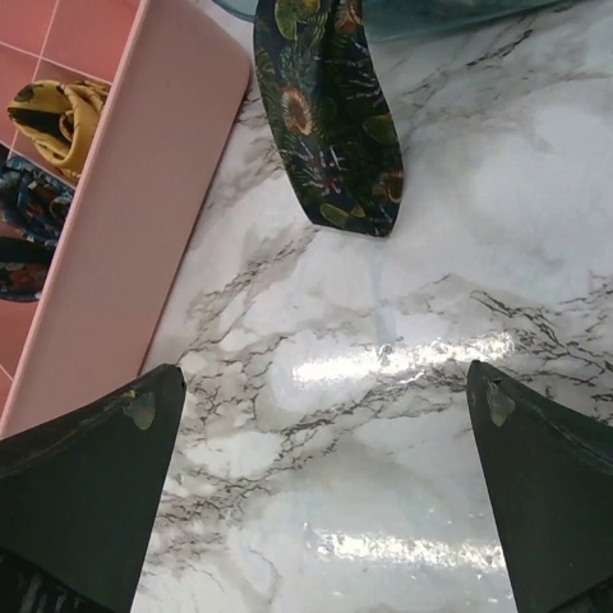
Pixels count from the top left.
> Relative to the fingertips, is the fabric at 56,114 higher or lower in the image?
higher
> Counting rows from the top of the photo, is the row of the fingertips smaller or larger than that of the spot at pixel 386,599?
smaller
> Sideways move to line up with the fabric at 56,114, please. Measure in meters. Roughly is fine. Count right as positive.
-0.16
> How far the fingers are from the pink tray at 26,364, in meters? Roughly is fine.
0.19
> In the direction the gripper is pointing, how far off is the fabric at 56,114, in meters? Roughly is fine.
0.20
